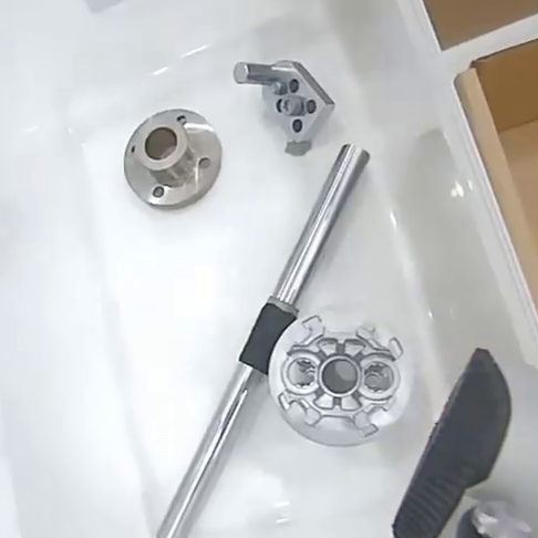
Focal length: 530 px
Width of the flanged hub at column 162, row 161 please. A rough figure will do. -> It's about 6 centimeters across.
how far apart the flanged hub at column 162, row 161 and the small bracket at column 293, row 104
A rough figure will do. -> I get 8 centimeters.
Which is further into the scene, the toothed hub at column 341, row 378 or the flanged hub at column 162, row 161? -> The flanged hub, it's more distant.
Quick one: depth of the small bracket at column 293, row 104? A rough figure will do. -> I'd estimate 28 centimeters.
